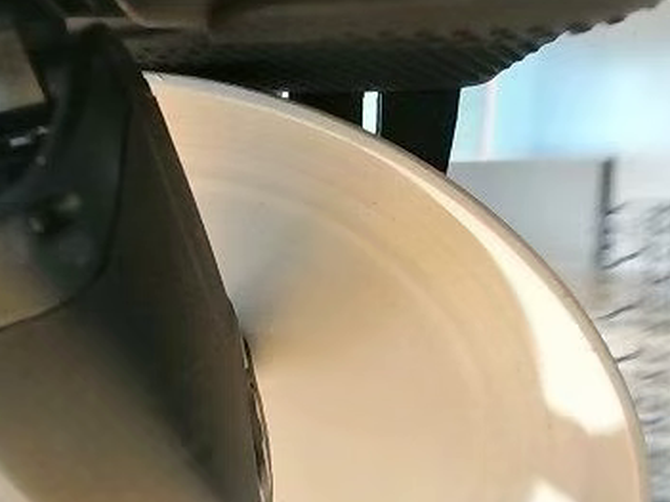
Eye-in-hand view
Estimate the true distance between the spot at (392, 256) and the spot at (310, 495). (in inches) ~3.0 in
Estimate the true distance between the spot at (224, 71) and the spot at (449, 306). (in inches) ~2.6 in
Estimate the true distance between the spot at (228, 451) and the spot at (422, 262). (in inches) ~2.3 in
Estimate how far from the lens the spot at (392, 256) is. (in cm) ~12.5 cm
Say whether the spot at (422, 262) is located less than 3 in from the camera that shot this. no
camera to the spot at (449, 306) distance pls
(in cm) ~12.6 cm
